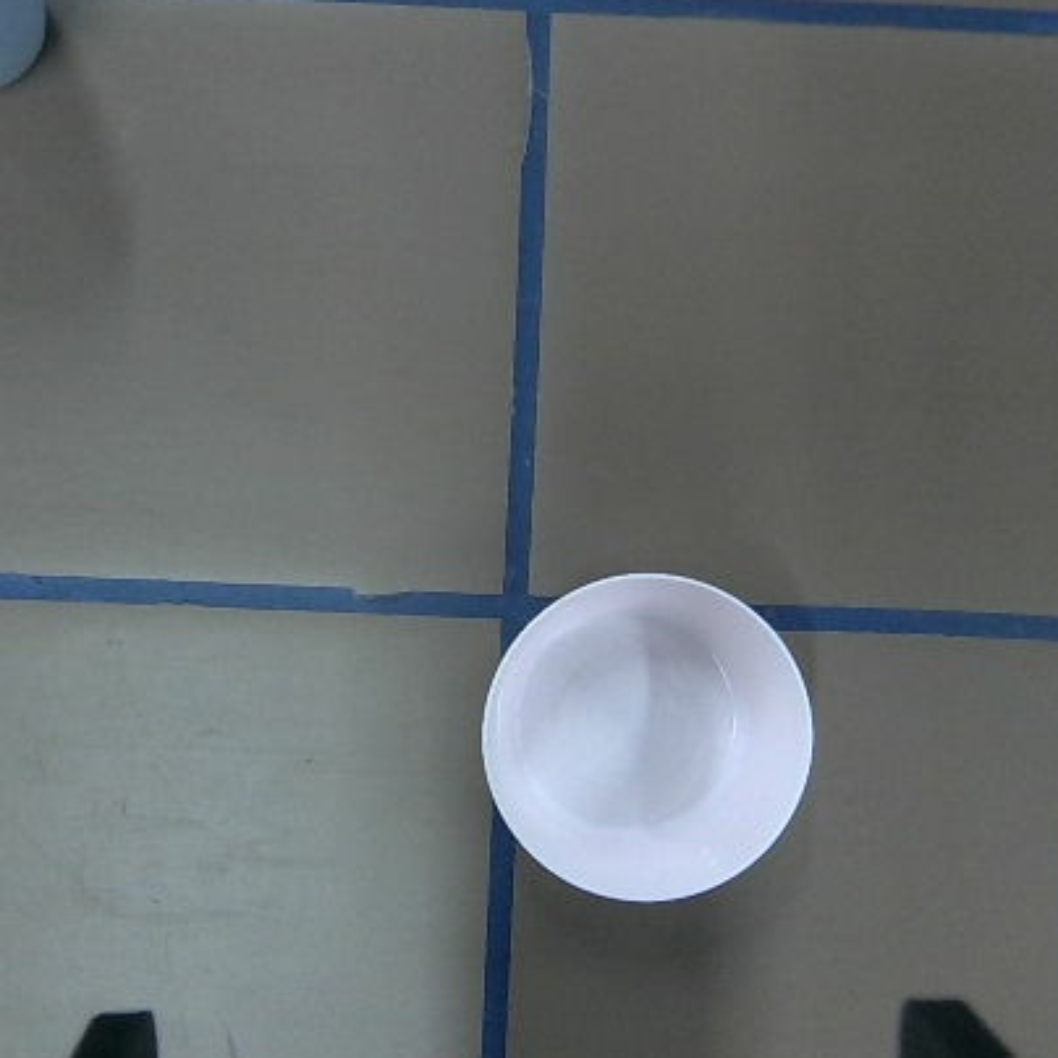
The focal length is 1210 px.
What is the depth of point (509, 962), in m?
0.480
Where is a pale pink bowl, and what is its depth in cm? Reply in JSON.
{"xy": [648, 739], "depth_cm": 47.4}
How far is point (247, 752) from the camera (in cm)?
47.7
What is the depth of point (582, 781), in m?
0.475
